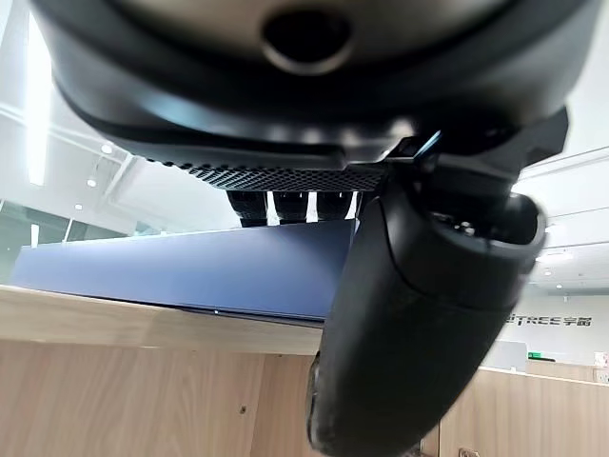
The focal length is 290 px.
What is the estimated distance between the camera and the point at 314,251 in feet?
0.354

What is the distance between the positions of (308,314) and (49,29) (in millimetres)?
88

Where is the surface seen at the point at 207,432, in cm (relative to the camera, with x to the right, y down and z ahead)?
(-14.0, 24.6, 36.6)

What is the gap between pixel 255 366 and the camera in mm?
439

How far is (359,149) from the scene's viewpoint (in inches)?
2.29

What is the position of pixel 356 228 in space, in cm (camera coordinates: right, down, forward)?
(1.3, -0.4, 9.8)

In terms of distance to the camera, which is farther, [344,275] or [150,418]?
[150,418]

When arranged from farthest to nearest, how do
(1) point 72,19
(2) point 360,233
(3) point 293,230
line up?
1. (3) point 293,230
2. (2) point 360,233
3. (1) point 72,19

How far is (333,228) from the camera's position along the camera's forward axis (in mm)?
105

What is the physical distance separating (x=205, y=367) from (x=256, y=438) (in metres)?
0.141

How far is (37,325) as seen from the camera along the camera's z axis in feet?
0.327

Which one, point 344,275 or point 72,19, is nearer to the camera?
point 72,19

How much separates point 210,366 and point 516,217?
1.338 feet

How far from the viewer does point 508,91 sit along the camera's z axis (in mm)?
48

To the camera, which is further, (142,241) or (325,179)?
(142,241)

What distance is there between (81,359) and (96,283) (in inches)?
6.67

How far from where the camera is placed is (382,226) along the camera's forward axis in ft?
0.180

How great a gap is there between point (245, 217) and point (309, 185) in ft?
0.167

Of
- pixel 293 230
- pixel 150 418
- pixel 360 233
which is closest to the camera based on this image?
pixel 360 233

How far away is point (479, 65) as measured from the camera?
0.045 meters

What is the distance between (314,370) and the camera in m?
0.085

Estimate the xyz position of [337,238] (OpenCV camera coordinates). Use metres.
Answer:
(0.007, 0.000, 0.103)

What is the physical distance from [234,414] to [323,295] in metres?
0.393
